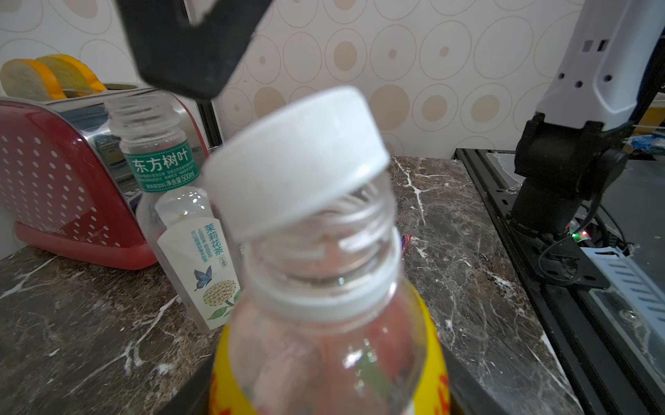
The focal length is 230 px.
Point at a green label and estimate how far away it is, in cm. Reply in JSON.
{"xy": [165, 170], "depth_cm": 16.1}
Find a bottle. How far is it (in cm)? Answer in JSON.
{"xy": [181, 225], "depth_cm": 17.4}
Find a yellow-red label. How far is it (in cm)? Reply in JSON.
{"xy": [433, 385], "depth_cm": 6.5}
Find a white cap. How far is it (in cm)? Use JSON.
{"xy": [315, 140], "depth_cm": 4.9}
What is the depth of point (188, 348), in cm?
22.7
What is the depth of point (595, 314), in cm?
23.6
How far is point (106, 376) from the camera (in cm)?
21.0
